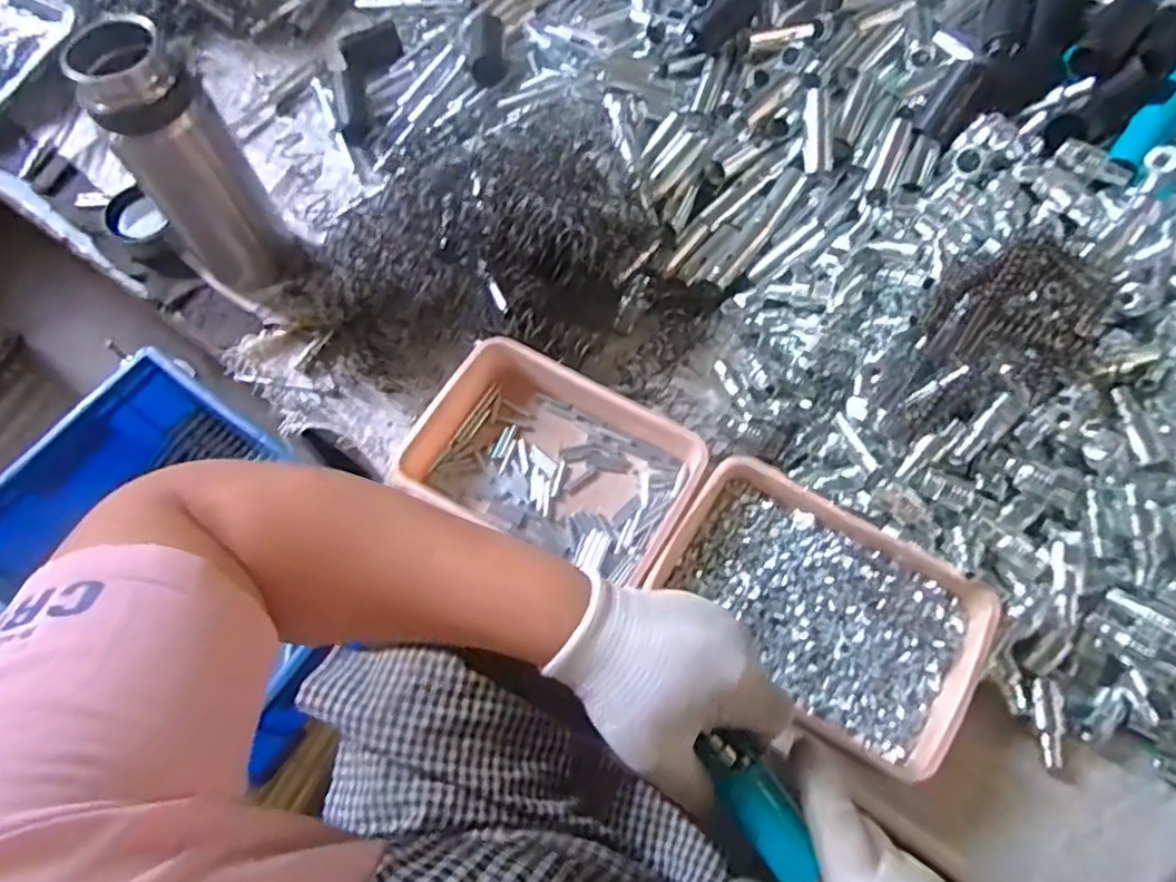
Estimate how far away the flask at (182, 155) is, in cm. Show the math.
Edge pixels: (92, 21), (277, 283)
Physical size: about 25.0 cm
Apparent size = sqrt((277 - 92)^2 + (283 - 21)^2) = 321 px
Focal length: about 730 px
Distance = focal length * physical size / apparent size = 730 * 25.0 / 321 = 56.9 cm
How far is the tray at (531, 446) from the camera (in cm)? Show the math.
Edge pixels: (430, 401), (677, 524)
Physical size: about 20.5 cm
Apparent size = sqrt((677 - 430)^2 + (524 - 401)^2) = 276 px
Distance = focal length * physical size / apparent size = 730 * 20.5 / 276 = 54.2 cm
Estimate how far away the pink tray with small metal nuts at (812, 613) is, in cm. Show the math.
Edge pixels: (672, 536), (970, 702)
Physical size: about 22.8 cm
Apparent size = sqrt((970 - 672)^2 + (702 - 536)^2) = 341 px
Distance = focal length * physical size / apparent size = 730 * 22.8 / 341 = 48.8 cm
